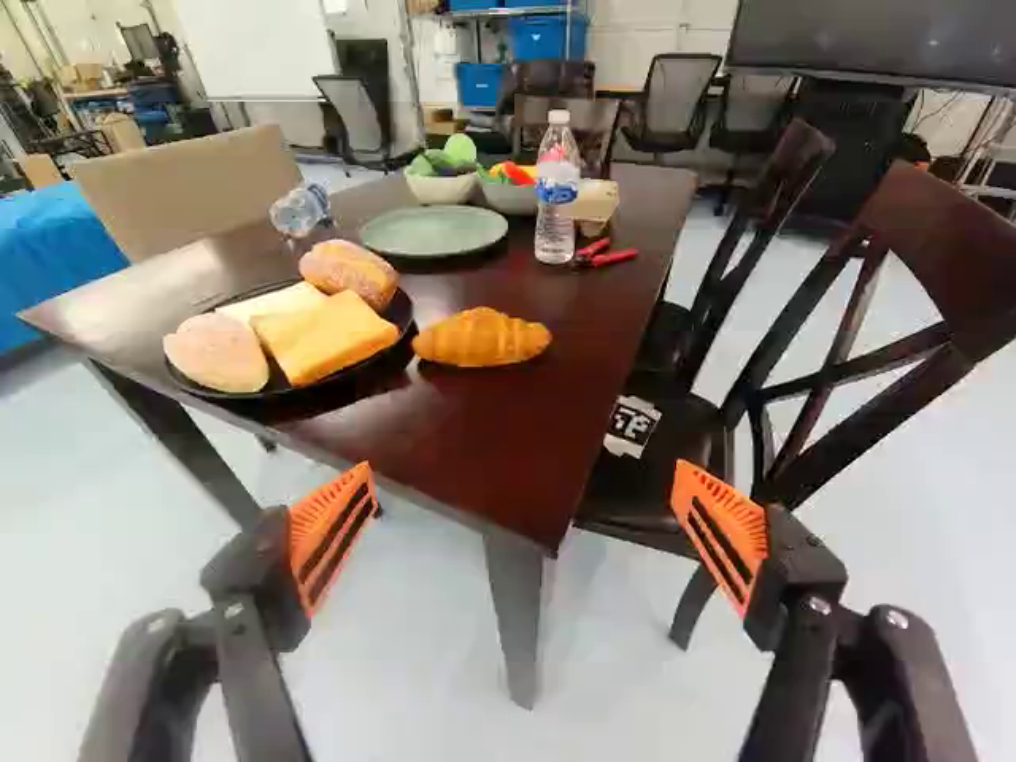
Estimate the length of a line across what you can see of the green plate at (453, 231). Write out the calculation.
Actual size: about 25.0 cm
Opposite edges: (359, 231), (505, 231)
Apparent size = 505 - 359 = 146 px
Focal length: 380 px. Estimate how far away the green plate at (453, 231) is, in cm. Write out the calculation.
Depth = focal length * actual size / apparent size = 380 * 25.0 / 146 = 65.1 cm
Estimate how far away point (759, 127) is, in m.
2.752
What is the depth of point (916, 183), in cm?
45.3
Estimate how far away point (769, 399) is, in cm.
66.5
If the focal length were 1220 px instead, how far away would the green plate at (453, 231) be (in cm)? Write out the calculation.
Depth = focal length * actual size / apparent size = 1220 * 25.0 / 146 = 208.9 cm
